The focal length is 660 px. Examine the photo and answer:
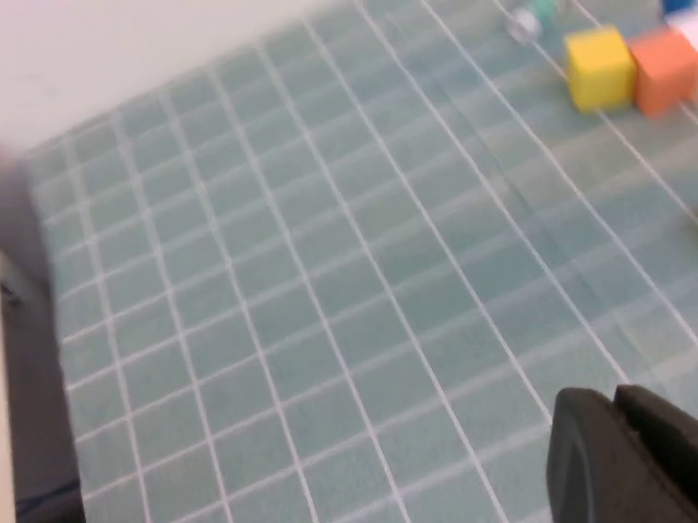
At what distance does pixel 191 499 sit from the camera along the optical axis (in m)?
0.390

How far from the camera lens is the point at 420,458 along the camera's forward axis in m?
0.372

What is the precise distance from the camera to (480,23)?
532mm

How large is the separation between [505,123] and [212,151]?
22.9 cm

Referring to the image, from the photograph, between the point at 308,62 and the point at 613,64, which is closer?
the point at 613,64

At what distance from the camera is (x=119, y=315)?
472 mm

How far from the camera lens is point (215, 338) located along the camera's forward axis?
443mm

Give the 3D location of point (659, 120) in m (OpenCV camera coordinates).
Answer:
(0.205, -0.098, 0.445)

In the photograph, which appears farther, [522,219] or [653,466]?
[522,219]

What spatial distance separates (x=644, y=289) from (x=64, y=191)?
442mm

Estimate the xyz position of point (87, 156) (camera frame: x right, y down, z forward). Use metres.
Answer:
(-0.222, -0.095, 0.564)

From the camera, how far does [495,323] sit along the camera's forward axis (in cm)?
40.2

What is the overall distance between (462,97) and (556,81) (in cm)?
6.7

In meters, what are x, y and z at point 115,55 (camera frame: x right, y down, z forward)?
(-0.195, -0.177, 0.554)

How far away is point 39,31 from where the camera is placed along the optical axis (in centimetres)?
51.6

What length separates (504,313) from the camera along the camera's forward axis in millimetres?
404

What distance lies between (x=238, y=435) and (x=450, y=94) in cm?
29.1

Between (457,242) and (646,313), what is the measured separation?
0.395 feet

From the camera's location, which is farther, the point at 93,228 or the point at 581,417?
the point at 93,228

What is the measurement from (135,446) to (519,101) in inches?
13.83

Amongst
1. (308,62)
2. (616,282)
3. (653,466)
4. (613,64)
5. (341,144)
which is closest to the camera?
(653,466)

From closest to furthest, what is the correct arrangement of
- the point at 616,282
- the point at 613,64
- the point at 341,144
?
the point at 616,282, the point at 613,64, the point at 341,144

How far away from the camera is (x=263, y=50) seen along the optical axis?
1.901ft
